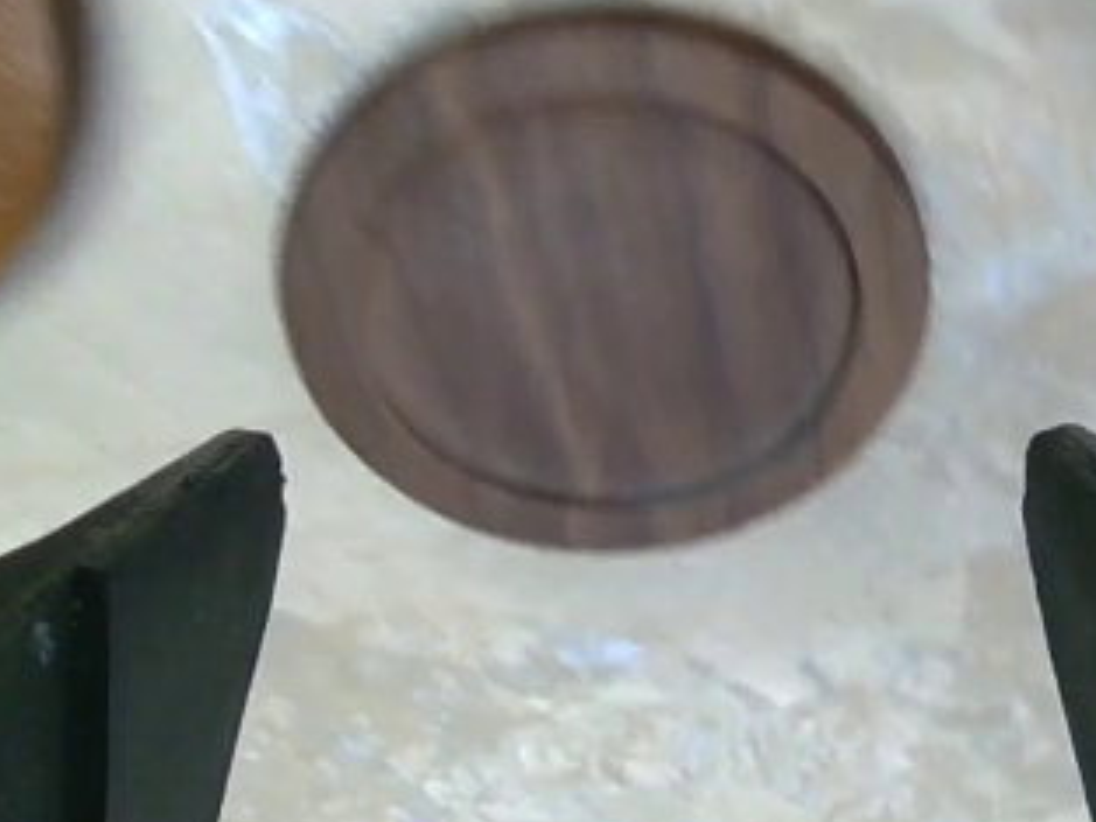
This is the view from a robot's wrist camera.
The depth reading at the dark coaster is 0.188 metres.
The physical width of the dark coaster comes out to 0.089 metres.
